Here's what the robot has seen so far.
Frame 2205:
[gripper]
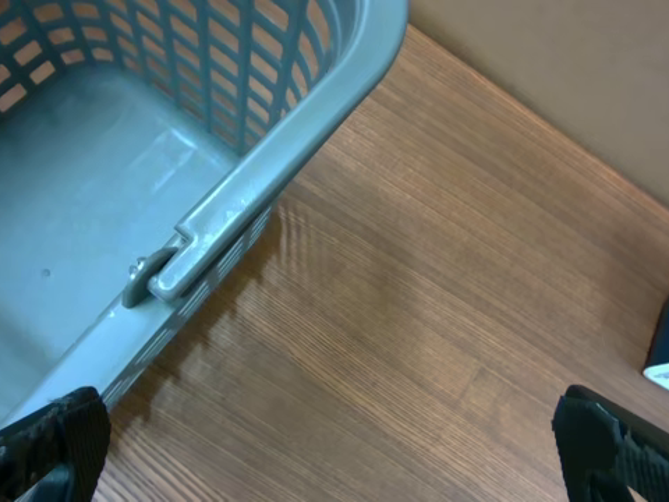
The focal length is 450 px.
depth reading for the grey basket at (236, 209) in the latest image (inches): 5.4
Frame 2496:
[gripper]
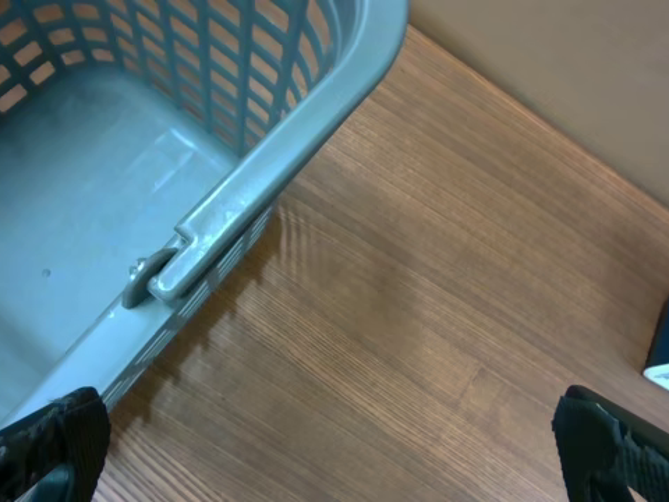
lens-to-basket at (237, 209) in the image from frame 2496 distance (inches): 5.4
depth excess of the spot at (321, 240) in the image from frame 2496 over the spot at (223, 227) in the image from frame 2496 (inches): 12.0
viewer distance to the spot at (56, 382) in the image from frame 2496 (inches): 5.1
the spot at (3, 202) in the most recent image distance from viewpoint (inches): 14.7
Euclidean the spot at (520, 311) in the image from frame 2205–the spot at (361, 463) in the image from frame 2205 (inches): 8.4
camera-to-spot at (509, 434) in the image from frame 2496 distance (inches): 16.5
